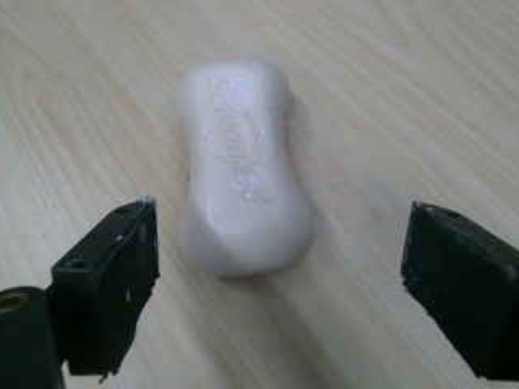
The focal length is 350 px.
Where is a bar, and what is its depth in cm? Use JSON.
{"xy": [244, 179], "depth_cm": 12.9}
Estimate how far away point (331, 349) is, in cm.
13.7
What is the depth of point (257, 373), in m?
0.135
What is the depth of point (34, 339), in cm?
5.4
